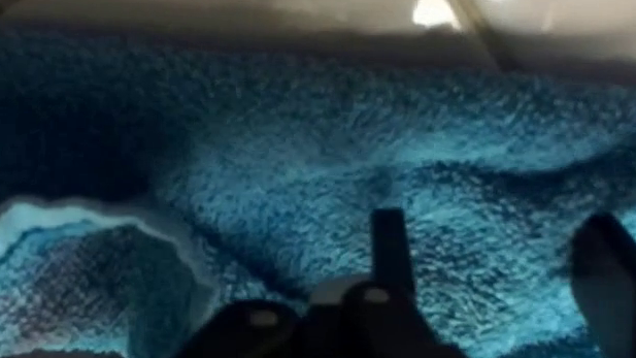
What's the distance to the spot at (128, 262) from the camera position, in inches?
Maybe 7 inches.

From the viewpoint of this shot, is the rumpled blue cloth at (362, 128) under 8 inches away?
Yes.

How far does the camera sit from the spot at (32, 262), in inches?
Its depth is about 6 inches.

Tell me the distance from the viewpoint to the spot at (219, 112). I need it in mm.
160 millimeters or so.

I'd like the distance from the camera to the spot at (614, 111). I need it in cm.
It's about 15 centimeters away.

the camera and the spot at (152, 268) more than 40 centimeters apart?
No.

